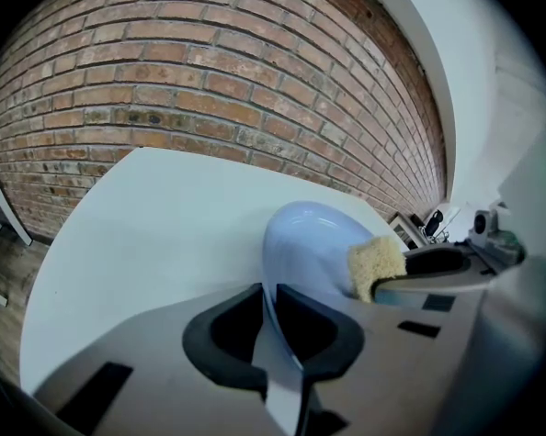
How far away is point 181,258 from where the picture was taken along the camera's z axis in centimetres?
11.4

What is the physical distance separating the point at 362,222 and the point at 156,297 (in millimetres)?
477

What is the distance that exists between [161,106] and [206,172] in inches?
10.30

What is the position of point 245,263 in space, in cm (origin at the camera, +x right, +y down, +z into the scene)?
(-2.9, 5.0, 14.4)

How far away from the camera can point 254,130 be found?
362 mm

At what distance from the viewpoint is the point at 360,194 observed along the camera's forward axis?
70.8cm

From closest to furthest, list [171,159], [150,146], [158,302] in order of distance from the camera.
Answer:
1. [158,302]
2. [171,159]
3. [150,146]

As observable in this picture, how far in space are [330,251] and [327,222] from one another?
49 mm

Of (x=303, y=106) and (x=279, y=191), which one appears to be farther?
(x=303, y=106)

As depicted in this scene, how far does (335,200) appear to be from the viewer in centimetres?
40.6

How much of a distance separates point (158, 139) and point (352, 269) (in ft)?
1.658

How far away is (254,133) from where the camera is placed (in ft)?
1.207

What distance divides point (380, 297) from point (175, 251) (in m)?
0.188

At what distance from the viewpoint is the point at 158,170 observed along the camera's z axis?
0.590ft

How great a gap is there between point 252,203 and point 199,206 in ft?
0.280

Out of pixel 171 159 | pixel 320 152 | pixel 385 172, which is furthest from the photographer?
pixel 385 172

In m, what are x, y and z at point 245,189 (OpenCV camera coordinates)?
(-0.049, -0.052, 0.245)

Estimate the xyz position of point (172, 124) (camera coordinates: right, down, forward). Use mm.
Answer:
(-268, -253, 279)

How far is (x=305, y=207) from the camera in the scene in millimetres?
191

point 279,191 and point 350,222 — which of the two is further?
point 279,191

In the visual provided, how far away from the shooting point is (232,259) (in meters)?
0.140

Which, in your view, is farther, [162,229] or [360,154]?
[360,154]

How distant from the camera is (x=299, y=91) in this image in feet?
1.016
